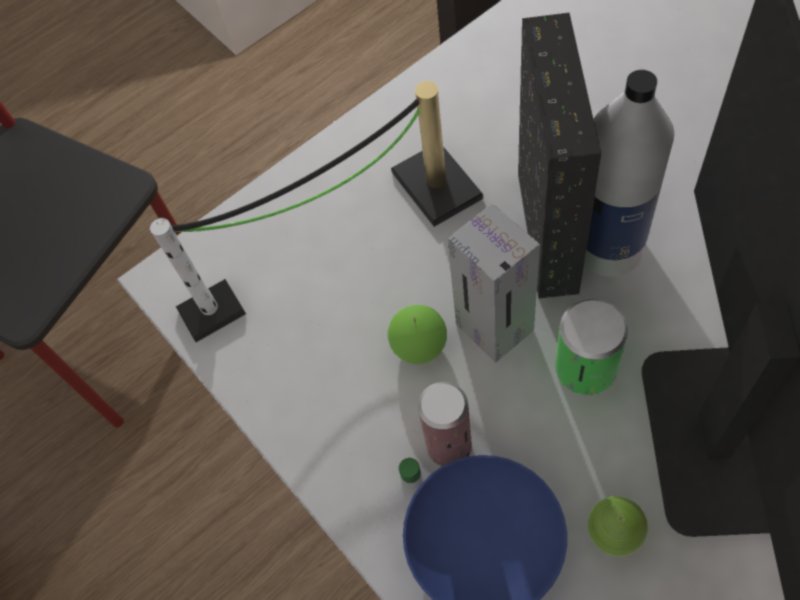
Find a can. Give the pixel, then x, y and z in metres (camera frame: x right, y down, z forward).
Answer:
(590, 346), at (0.207, 0.051, 0.972)

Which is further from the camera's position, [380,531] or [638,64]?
[638,64]

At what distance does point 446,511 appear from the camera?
1.004 m

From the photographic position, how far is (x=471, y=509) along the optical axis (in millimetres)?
1006

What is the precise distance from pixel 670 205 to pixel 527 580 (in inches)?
20.73

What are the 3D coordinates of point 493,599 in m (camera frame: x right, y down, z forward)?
(0.099, 0.318, 0.949)

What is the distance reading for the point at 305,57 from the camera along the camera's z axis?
101.14 inches

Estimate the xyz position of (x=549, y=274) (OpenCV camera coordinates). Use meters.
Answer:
(0.180, -0.031, 1.077)

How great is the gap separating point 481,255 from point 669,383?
0.296 metres

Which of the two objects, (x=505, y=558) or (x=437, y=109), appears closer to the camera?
(x=505, y=558)

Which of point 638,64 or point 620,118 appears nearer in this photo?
point 620,118

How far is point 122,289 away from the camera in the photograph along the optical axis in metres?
2.251

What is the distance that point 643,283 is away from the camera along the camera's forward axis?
112.5 cm

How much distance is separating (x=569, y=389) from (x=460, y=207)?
291 millimetres

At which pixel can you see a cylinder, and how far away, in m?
(409, 470), 1.018 m

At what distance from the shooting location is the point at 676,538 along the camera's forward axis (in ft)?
3.191

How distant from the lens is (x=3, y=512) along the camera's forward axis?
6.556 ft

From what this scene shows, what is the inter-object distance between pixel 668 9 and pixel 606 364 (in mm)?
644

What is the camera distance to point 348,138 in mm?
1285
